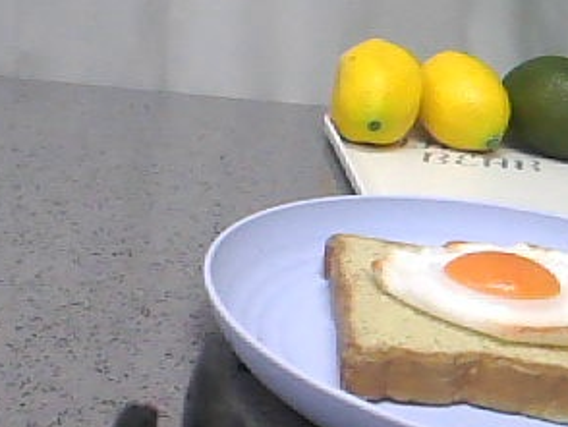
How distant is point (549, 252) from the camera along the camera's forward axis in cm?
39.6

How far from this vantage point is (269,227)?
1.341ft

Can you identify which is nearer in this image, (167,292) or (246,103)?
(167,292)

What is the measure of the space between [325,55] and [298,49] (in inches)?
0.89

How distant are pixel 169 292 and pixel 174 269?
2.5 cm

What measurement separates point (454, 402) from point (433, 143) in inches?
15.38

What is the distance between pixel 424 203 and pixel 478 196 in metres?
0.134

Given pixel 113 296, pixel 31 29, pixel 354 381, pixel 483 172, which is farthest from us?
pixel 31 29

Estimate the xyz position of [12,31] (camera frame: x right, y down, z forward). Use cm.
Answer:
(-21.8, -14.6, 75.4)

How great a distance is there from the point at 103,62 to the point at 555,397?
540 millimetres

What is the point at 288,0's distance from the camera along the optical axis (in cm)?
76.2

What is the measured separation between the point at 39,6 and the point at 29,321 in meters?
0.454

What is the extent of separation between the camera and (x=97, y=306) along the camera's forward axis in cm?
37.8

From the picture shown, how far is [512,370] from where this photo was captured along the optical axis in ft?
1.039

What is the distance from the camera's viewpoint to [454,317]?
33.3 cm

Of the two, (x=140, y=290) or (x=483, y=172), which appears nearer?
(x=140, y=290)

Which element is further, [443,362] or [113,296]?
[113,296]

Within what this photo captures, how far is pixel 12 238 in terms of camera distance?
0.434 m

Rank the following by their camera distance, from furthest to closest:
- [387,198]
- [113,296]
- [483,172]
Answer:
[483,172] → [387,198] → [113,296]

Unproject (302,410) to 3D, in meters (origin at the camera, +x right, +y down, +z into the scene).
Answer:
(0.006, 0.059, 0.285)

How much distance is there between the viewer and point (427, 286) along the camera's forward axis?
349 mm

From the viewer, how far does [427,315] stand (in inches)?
13.36

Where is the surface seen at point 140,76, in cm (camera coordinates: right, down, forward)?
(-11.8, -11.3, 77.6)
